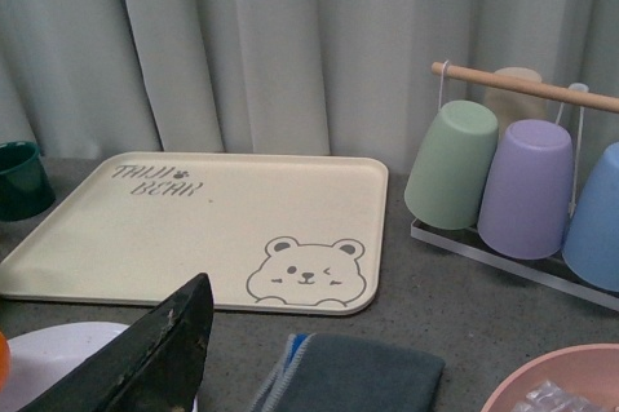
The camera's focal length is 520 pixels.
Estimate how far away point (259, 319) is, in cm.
46.7
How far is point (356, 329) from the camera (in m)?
0.455
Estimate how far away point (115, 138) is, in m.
0.715
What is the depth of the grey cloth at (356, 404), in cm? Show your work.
Actual span ~ 13.4 cm
Endpoints: (253, 404), (432, 404)
Span in pixels = 432 - 253 = 179 px
Distance = focal length * actual span / span in pixels = 520 * 13.4 / 179 = 38.9 cm
